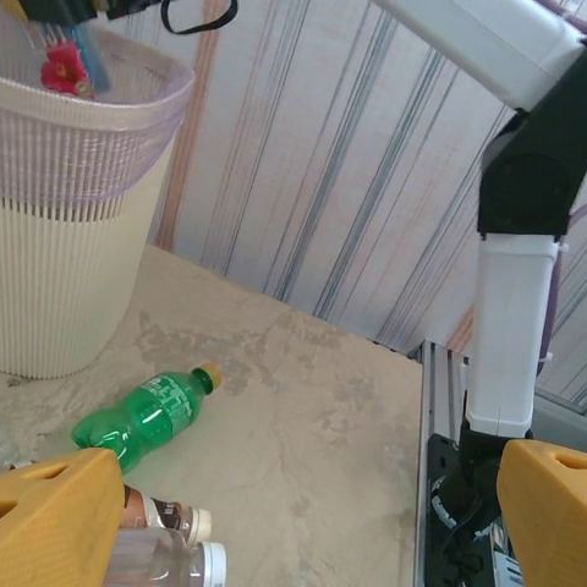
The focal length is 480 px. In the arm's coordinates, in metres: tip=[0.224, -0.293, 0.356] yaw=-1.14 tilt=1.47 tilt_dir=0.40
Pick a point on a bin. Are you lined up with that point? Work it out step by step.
Bin: pixel (26, 281)
Spot straight below the gripper: below the picture
Offset right in the picture ≈ -0.186 m
Offset up in the picture ≈ 0.283 m
Picture right, in the arm's axes = (cos(yaw), sin(yaw)) = (cos(-1.14), sin(-1.14)) = (0.418, -0.909)
Picture up, in the arm's axes = (-sin(yaw), cos(yaw)) = (0.909, 0.418)
Move = offset right * picture right + offset up * picture up = -0.186 * (0.418, -0.909) + 0.283 * (0.909, 0.418) = (0.179, 0.287) m
Target = tip + move = (0.224, -0.293) + (0.179, 0.287) = (0.403, -0.006) m
Length of the move = sqrt(0.179^2 + 0.287^2) = 0.338 m
Lined up (within 0.02 m)? 0.338 >= 0.02, so no
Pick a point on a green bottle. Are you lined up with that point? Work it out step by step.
Green bottle: pixel (142, 410)
Spot straight below the gripper: below the picture
Offset right in the picture ≈ -0.065 m
Offset up in the picture ≈ 0.247 m
Picture right, in the arm's axes = (cos(yaw), sin(yaw)) = (cos(-1.14), sin(-1.14)) = (0.418, -0.909)
Picture up, in the arm's axes = (-sin(yaw), cos(yaw)) = (0.909, 0.418)
Move = offset right * picture right + offset up * picture up = -0.065 * (0.418, -0.909) + 0.247 * (0.909, 0.418) = (0.197, 0.162) m
Target = tip + move = (0.224, -0.293) + (0.197, 0.162) = (0.421, -0.131) m
Length of the move = sqrt(0.197^2 + 0.162^2) = 0.255 m
Lined up (within 0.02 m)? 0.255 >= 0.02, so no
